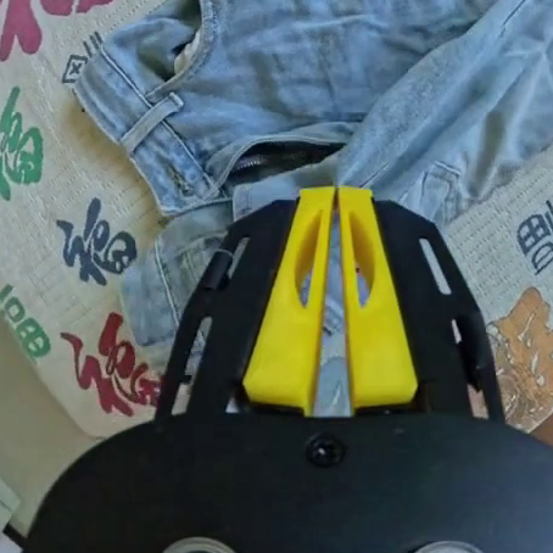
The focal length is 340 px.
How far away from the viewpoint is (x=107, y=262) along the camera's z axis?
0.358 meters

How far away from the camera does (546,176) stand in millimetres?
297

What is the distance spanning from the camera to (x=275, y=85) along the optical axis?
0.876 feet

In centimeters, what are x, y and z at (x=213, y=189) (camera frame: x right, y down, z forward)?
(-5.7, -7.5, 29.9)

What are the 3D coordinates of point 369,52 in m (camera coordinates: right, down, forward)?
(0.082, -0.201, 0.257)

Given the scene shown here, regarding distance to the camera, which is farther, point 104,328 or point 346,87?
point 104,328

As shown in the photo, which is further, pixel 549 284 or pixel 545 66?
pixel 549 284

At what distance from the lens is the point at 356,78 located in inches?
10.54

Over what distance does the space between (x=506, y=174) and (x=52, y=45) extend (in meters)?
0.531

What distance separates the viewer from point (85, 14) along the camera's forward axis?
27.4cm

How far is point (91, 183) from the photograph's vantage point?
13.04 inches

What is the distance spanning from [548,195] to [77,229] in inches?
21.17

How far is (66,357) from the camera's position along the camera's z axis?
0.402m

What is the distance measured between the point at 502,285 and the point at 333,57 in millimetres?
316

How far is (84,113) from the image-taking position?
1.012 ft

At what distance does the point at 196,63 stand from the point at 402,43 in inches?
7.69

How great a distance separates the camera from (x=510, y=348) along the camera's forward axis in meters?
0.377

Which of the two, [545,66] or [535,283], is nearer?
[545,66]

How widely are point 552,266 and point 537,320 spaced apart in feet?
0.247

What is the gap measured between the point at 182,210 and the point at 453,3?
1.114 feet

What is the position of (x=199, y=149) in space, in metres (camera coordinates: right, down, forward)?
(-0.073, -0.111, 0.291)
